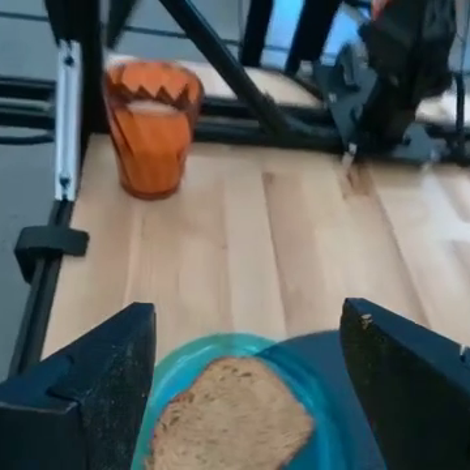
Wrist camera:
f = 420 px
**Would tapping the copper cup from the right move it closer to the middle of the image?**
No.

**If you kept only the pixel columns with index below width / 2, would the copper cup still be visible?**
Yes.

